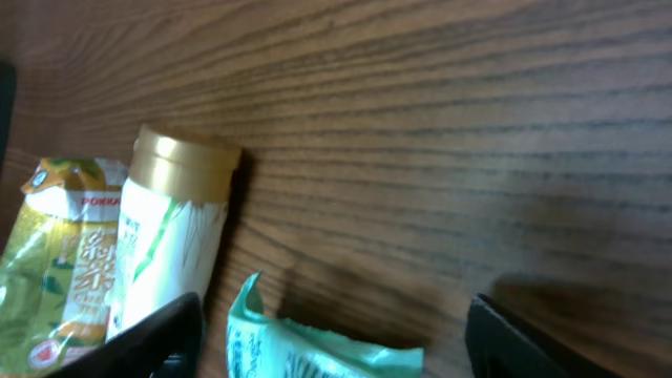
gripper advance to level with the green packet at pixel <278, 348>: 11 mm
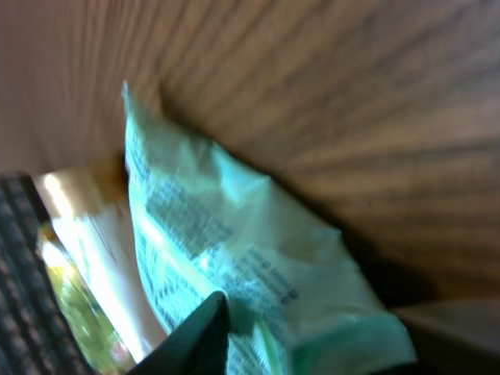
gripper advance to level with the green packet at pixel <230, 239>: 10 mm
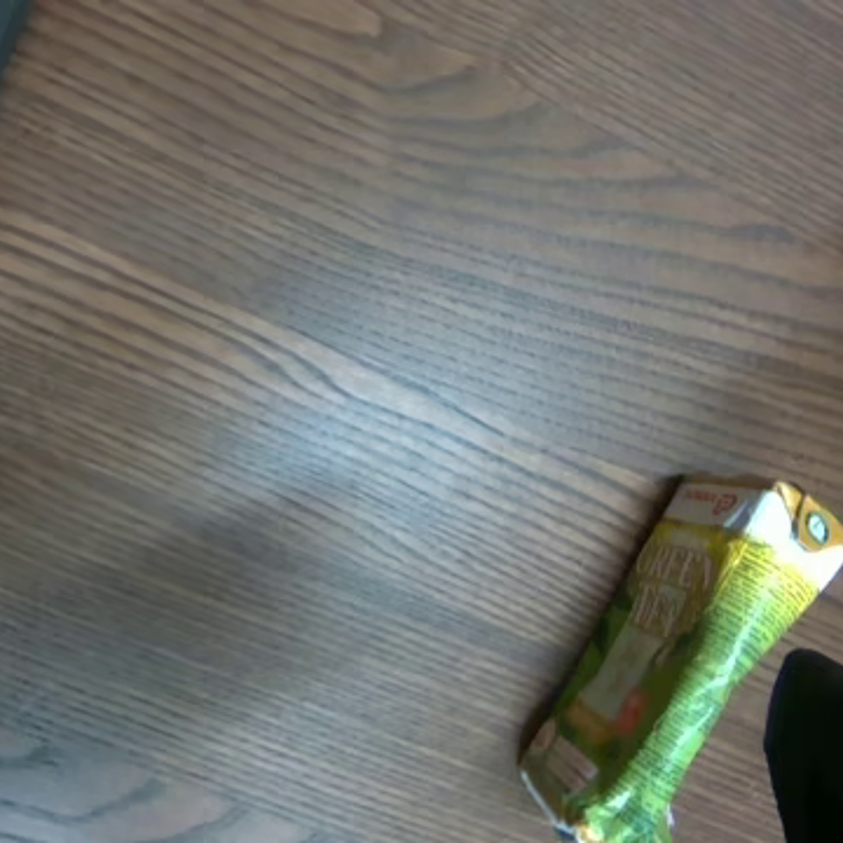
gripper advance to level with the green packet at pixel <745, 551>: 130 mm
